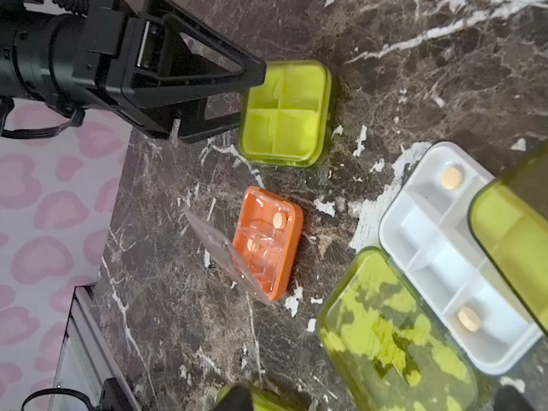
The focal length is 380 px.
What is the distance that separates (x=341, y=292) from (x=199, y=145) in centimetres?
24.9

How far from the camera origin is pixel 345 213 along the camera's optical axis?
0.823ft

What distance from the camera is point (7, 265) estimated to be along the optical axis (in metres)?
0.657

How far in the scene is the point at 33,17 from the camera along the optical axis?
28.7cm

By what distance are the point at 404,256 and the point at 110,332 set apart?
1.582 ft

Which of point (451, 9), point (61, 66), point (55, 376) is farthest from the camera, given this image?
point (55, 376)

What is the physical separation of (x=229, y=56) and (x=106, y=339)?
449 mm

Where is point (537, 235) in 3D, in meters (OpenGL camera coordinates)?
(0.106, -0.012, -0.133)

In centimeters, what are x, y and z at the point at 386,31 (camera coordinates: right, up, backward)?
(7.4, 10.8, -23.8)

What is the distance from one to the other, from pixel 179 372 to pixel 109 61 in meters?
0.278

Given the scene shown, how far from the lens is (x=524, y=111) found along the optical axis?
0.161 meters

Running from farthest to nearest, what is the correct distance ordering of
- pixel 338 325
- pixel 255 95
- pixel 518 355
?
pixel 255 95 > pixel 338 325 > pixel 518 355

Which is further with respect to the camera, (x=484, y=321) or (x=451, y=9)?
(x=451, y=9)

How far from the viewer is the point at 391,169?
22.3 cm

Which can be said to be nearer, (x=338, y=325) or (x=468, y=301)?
(x=468, y=301)

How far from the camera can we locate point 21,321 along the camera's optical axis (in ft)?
2.252

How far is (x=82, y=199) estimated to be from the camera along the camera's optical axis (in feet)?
2.222

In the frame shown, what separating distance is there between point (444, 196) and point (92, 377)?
1.889 ft

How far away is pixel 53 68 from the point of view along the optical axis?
281 mm

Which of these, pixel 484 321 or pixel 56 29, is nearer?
pixel 484 321

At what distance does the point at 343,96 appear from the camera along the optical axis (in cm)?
26.3

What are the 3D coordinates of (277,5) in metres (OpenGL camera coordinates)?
(0.005, 0.168, -0.345)

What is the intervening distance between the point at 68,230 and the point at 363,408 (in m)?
0.586
